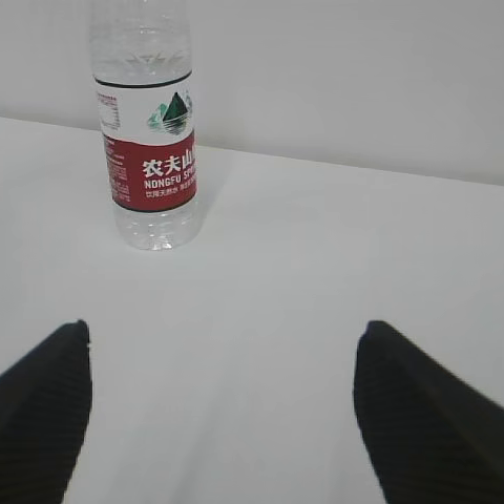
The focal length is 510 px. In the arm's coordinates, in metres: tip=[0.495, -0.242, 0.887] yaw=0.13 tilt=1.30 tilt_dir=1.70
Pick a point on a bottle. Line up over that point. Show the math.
Bottle: at (141, 37)
Spot straight below the gripper: below the image
Offset right in the image ≈ -0.043 m
Offset up in the image ≈ 0.232 m
Image right, in the arm's axes = (cos(yaw), sin(yaw)) = (cos(0.13), sin(0.13)) = (0.992, 0.130)
Image up, in the arm's axes = (-sin(yaw), cos(yaw)) = (-0.130, 0.992)
Move = offset right × image right + offset up × image up = -0.043 × (0.992, 0.130) + 0.232 × (-0.130, 0.992) = (-0.073, 0.225) m
Goal = tip + move = (0.495, -0.242) + (-0.073, 0.225) = (0.422, -0.017) m
Length of the move = √((-0.073)² + 0.225²) = 0.237 m
Lined up before moving (within 0.02 m)? 0.237 ≥ 0.02, so no
